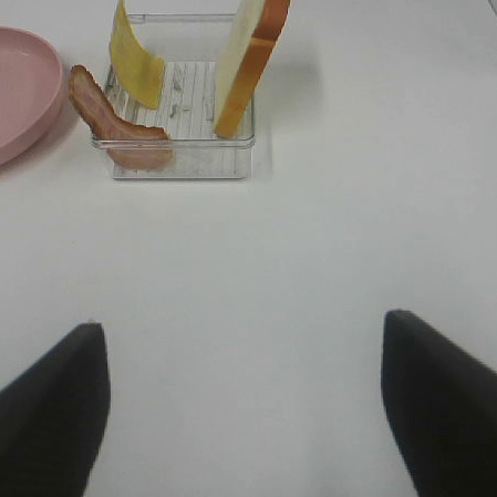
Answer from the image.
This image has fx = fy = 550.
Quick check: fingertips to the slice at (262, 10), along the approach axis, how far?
roughly 32 centimetres
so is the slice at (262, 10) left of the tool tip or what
no
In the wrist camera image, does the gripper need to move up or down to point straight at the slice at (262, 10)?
up
